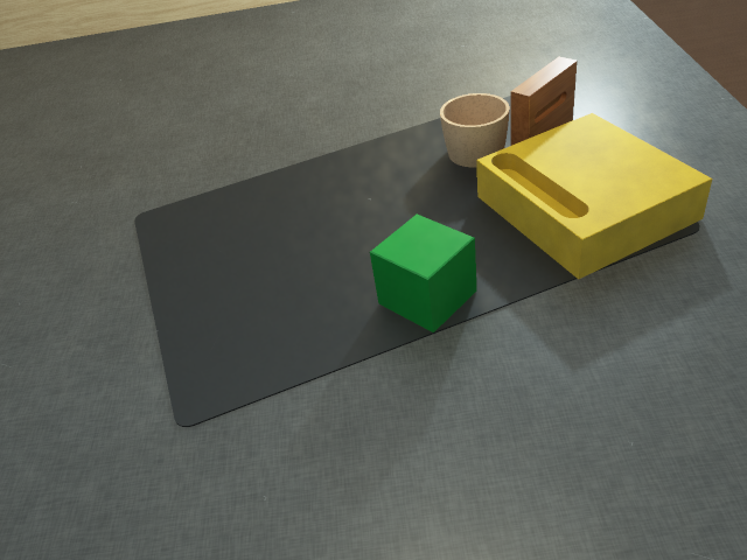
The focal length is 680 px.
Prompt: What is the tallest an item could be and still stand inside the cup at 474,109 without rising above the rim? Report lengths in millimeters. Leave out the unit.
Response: 44

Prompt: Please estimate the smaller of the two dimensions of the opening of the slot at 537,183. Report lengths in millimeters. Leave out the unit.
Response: 25

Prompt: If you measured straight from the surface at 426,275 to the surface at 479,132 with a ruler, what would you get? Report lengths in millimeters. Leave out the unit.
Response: 221

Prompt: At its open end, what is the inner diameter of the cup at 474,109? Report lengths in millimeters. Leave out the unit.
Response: 61

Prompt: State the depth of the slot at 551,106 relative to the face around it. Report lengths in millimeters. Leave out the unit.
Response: 6

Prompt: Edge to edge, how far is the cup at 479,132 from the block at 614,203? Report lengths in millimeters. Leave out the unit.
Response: 33

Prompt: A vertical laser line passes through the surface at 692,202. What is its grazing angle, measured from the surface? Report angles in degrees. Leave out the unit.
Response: 0

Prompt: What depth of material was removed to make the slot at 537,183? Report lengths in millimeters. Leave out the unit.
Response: 17

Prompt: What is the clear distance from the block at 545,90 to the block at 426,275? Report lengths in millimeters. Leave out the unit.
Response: 173

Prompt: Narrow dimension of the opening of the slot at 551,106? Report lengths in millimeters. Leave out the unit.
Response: 11

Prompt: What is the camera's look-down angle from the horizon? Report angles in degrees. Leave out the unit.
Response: 41

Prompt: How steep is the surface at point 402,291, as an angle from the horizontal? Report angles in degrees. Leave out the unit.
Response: 90

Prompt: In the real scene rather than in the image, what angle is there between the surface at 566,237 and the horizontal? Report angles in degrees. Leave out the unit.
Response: 89

